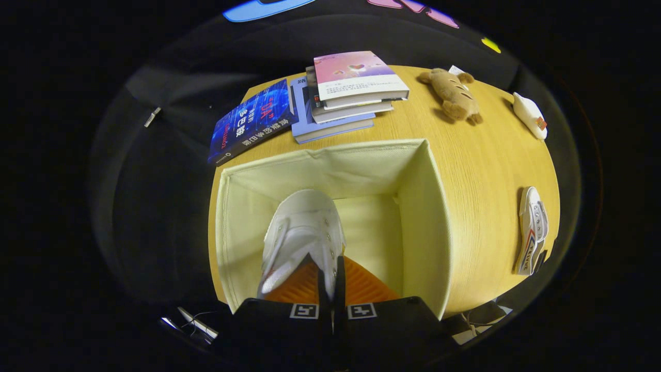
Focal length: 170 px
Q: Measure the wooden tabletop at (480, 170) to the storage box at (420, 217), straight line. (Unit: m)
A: 0.246
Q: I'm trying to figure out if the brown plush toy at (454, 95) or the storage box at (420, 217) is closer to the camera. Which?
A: storage box
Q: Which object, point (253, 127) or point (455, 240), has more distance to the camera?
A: point (253, 127)
